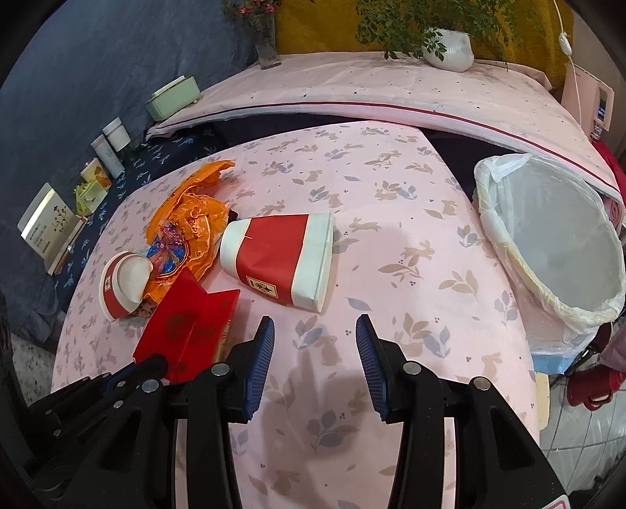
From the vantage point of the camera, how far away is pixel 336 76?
46.6cm

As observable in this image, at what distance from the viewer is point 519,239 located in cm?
31.0

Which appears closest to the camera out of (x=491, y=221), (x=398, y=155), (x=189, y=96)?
(x=491, y=221)

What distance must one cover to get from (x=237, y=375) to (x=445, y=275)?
0.172 m

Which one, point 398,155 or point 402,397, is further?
point 398,155

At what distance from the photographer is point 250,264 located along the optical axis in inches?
7.04

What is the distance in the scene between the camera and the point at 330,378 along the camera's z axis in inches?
6.15

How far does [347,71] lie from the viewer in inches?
19.11

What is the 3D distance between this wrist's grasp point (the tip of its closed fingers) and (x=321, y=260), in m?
0.058

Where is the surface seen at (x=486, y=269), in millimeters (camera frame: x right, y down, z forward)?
(146, 5, 170)

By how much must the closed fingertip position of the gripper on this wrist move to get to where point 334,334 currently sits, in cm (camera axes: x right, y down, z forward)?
(1.4, 1.6, 4.5)

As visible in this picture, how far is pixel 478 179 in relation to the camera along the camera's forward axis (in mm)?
209

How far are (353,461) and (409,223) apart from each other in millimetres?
203

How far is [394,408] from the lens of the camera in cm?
6.3

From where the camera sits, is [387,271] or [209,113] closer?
[387,271]

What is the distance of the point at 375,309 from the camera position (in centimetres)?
17.8

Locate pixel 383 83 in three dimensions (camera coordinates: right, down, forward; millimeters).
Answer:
(144, -376, 389)

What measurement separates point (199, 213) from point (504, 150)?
1.405ft

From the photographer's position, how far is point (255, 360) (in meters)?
0.085

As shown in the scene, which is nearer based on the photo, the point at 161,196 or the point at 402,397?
the point at 402,397

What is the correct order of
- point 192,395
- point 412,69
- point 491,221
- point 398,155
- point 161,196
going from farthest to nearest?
point 412,69 → point 161,196 → point 398,155 → point 491,221 → point 192,395

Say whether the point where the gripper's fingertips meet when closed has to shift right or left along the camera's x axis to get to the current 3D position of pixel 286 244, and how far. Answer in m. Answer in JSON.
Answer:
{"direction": "left", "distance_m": 0.023}

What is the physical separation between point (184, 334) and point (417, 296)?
185mm

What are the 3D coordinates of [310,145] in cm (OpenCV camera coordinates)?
(-0.7, -17.5, 33.4)

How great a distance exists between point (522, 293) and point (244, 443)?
10.07 inches

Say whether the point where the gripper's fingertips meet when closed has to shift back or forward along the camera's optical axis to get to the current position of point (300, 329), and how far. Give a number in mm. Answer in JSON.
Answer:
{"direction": "forward", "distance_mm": 53}

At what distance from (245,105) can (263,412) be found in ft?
1.860
